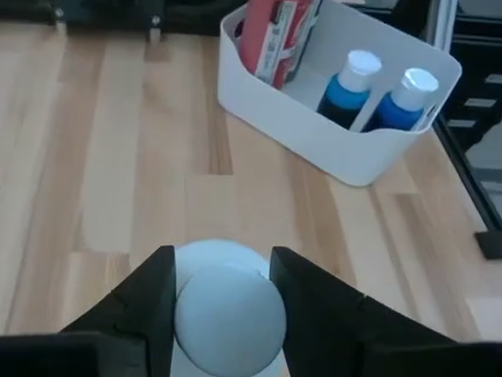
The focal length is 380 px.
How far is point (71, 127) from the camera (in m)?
0.36
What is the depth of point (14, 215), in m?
0.30
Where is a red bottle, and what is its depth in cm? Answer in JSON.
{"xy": [265, 32], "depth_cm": 30.8}
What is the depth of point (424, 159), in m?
0.39
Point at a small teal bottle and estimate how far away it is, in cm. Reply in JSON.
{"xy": [398, 113], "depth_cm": 29.8}
